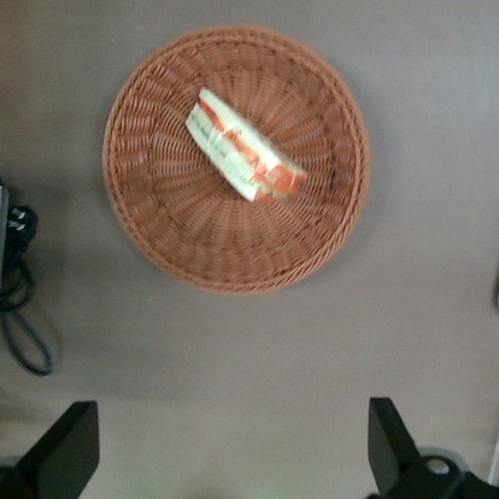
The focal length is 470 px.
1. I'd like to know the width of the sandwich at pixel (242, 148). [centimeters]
Roughly 6 centimeters.
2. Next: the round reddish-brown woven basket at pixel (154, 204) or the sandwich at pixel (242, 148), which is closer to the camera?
Looks like the sandwich.
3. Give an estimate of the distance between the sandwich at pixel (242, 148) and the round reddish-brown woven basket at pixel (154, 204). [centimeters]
Straight line: 16 centimeters.
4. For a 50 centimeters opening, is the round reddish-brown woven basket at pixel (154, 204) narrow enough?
Yes.
